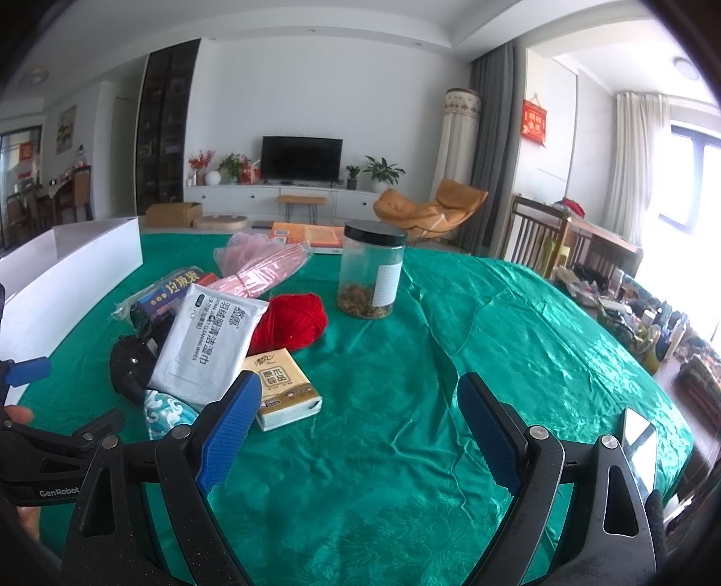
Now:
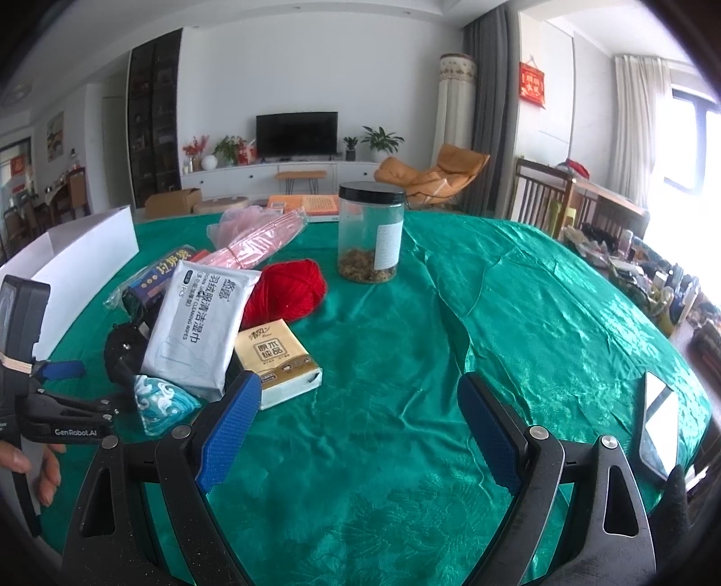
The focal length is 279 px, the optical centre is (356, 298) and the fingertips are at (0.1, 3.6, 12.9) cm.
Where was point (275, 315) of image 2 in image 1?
[279, 344]
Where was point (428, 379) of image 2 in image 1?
[418, 411]
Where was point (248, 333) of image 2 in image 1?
[253, 359]
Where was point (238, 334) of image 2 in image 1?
[245, 359]
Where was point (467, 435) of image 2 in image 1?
[451, 462]
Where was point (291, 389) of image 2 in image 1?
[292, 414]
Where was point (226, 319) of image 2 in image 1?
[235, 345]
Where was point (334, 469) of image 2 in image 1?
[330, 487]
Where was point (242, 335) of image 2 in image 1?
[248, 361]
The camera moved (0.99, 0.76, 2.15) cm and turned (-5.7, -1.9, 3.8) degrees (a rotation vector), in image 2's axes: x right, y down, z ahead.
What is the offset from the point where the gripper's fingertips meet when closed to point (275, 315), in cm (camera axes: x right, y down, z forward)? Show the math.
In image 1: (279, 344)
Lens distortion: small
Corrected for the turn = (279, 344) rotated by (5.7, 1.9, -3.8) degrees = (292, 320)
Shift in x = 292 - 275 = 17 px
Pixels from centre = 292 - 356 = -64 px
Depth = (focal length × move right - pixels from centre × move ahead) / shift = (279 × 0.99 - (-64) × 2.15) / 17 = (276.21 - (-137.6)) / 17 = 413.81 / 17 = 24.3 cm
Right of the camera ≈ -7.3 cm
Down from the camera ≈ 1.6 cm
From the fingertips = (right, down, depth) - fingertips = (-7.3, 1.6, 24.3) - (0.1, 3.6, 12.9) = (-7.4, -2.0, 11.4) cm
Between the fingers? no
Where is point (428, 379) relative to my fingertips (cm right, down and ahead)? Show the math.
In image 1: (418, 411)
Lens distortion: small
Corrected for the turn = (418, 411) rotated by (5.7, 1.9, -3.8) degrees = (432, 376)
Shift in x = 432 - 428 = 4 px, too small to triangulate
Depth ≈ 22.4 cm
Right of the camera ≈ 6.1 cm
Down from the camera ≈ 6.9 cm
From the fingertips = (right, down, depth) - fingertips = (6.1, 6.9, 22.4) - (0.1, 3.6, 12.9) = (6.0, 3.3, 9.5) cm
Between the fingers? no
